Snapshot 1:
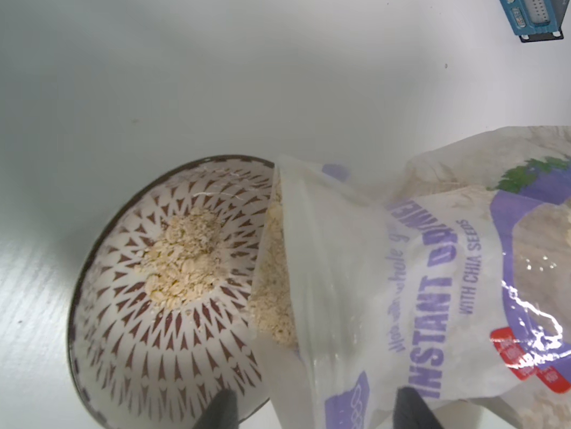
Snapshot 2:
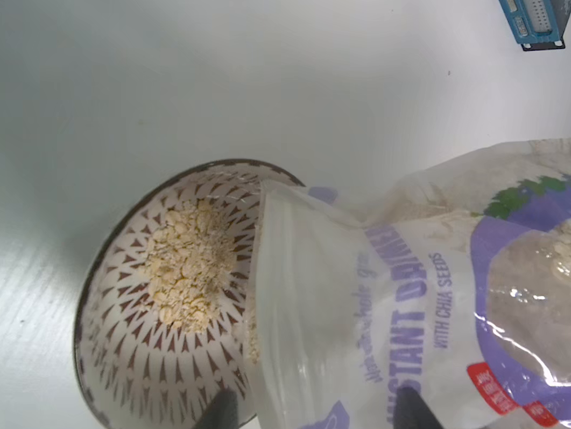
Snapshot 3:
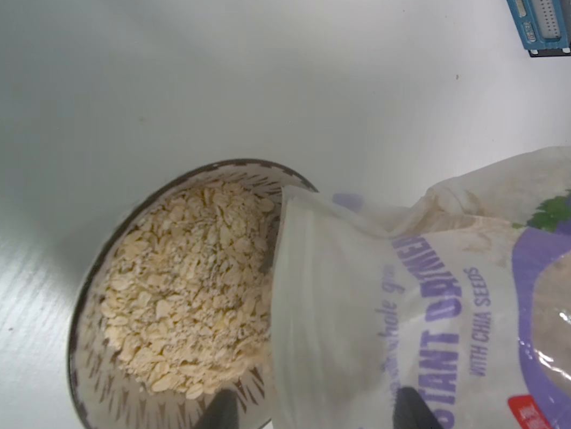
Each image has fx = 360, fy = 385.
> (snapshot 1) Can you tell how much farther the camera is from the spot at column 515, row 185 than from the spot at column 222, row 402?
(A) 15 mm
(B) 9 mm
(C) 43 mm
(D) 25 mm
(C) 43 mm
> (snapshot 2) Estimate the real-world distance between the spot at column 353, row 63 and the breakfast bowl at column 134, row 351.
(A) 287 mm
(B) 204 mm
(B) 204 mm
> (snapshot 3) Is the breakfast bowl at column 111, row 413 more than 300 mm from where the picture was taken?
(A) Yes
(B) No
(B) No
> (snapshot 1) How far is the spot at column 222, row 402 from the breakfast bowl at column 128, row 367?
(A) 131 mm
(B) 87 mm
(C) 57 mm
(B) 87 mm
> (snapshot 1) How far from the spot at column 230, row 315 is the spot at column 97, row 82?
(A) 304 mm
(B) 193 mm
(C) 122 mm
(C) 122 mm
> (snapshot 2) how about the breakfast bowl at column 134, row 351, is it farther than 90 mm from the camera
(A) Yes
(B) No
(A) Yes
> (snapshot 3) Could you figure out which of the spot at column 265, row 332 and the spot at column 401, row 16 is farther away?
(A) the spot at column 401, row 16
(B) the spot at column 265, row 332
(A) the spot at column 401, row 16
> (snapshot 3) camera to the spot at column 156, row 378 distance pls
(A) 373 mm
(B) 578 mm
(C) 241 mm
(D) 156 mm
(D) 156 mm
